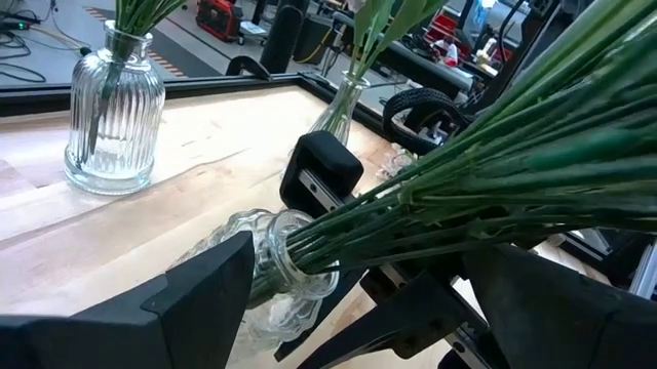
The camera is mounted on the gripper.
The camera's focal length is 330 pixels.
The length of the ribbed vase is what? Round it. 5in
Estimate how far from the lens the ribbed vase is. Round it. 10in
